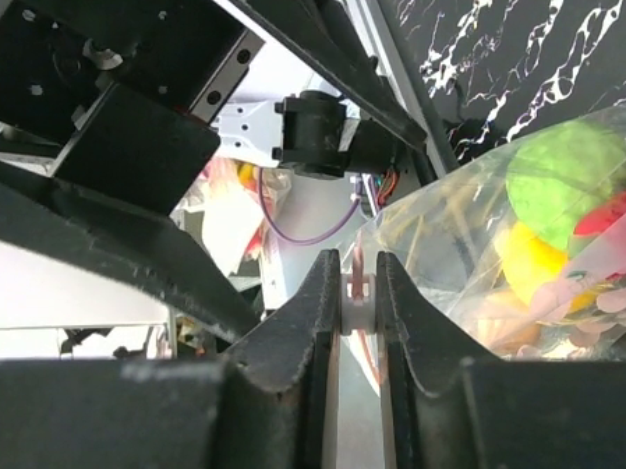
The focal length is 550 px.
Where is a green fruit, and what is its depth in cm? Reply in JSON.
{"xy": [570, 168], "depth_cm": 30.0}
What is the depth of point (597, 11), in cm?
40.1
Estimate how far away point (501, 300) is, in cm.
29.0
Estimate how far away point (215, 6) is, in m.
0.195
